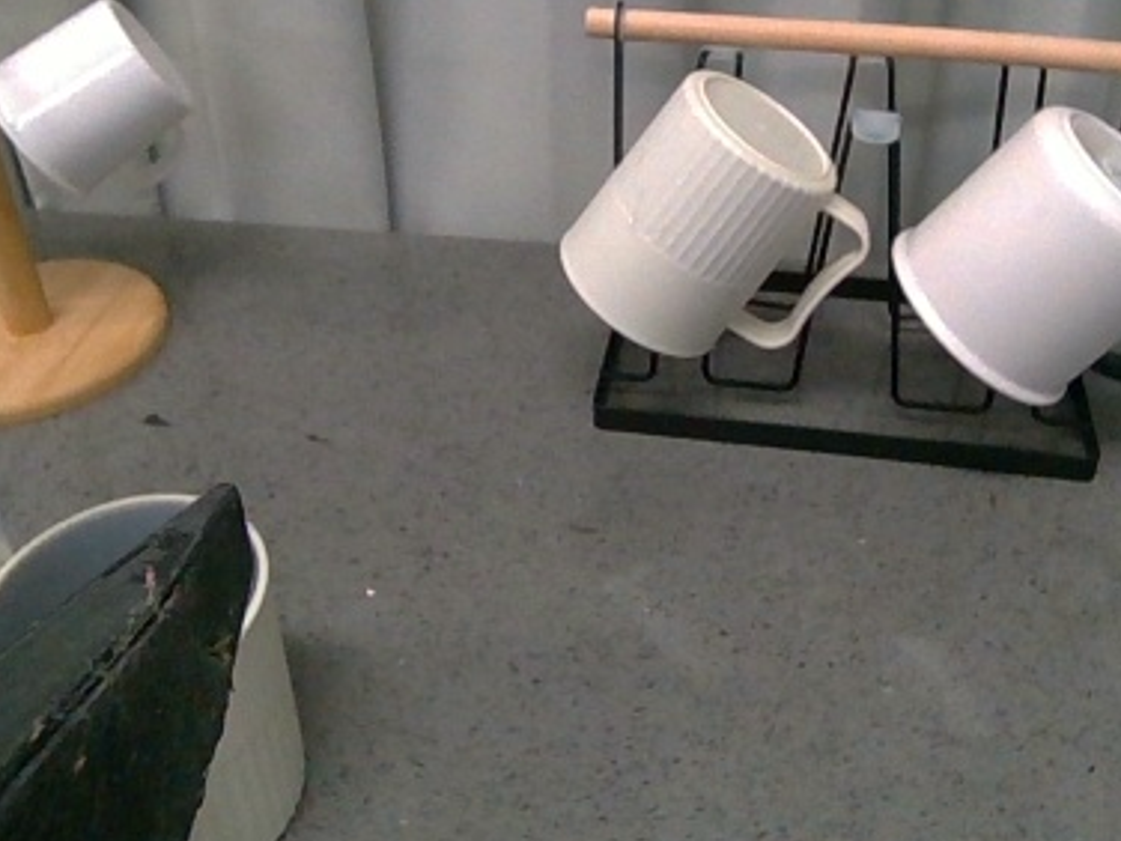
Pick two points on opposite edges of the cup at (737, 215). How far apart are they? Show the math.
Real span ≈ 11.3 cm
Opposite edges: (638, 343), (804, 129)
Span in pixels = √((804 − 638)² + (343 − 129)²) = 271 px
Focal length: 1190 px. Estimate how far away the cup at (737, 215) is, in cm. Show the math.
Depth = focal length × real span ÷ span in pixels = 1190 × 11.3 ÷ 271 = 49.6 cm
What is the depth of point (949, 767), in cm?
39.4
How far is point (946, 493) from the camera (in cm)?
50.8
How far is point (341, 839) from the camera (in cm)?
37.1
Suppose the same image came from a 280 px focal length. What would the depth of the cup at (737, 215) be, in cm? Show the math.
Depth = focal length × real span ÷ span in pixels = 280 × 11.3 ÷ 271 = 11.7 cm
